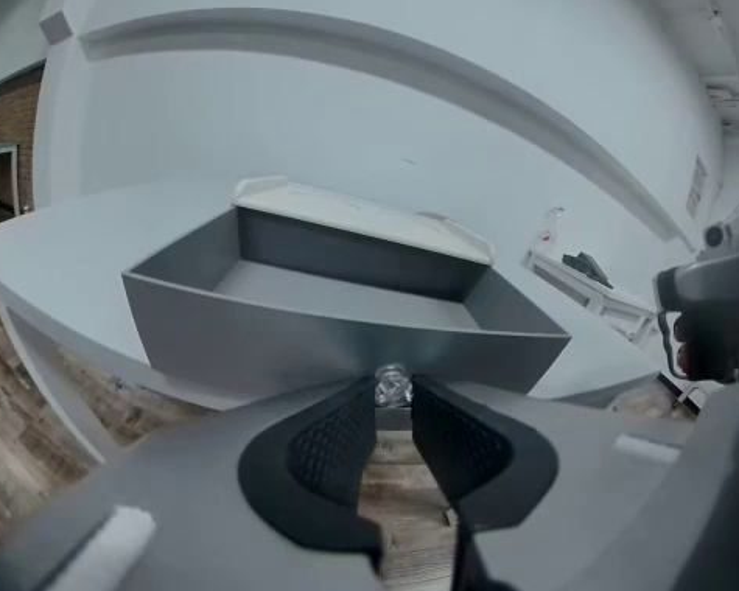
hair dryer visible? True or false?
False.
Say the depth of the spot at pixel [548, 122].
Roughly 80.1 cm.
